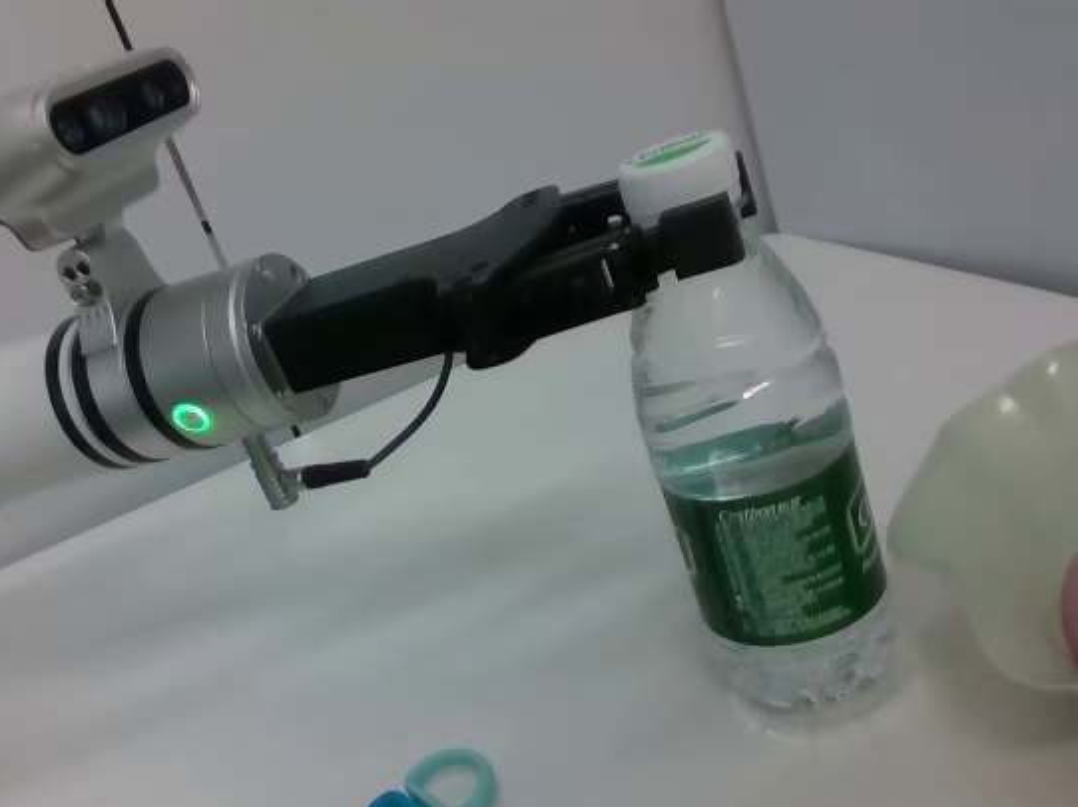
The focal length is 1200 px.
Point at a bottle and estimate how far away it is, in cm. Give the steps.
Location: (744, 417)
Edge pixels: (662, 144), (834, 702)
Size in the image = √((834 - 662)² + (702 - 144)²) = 584 px
Actual size ≈ 17.6 cm
Distance = focal length · actual size / size in the image = 1200 · 17.6 / 584 = 36.2 cm
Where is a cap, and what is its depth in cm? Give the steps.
Location: (690, 168)
Edge pixels: (620, 193), (735, 161)
Size in the image = √((735 - 620)² + (193 - 161)²) = 119 px
Actual size ≈ 3.2 cm
Distance = focal length · actual size / size in the image = 1200 · 3.2 / 119 = 32.3 cm
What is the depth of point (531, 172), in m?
0.784
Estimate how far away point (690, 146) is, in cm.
32.7
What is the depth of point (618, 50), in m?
0.772
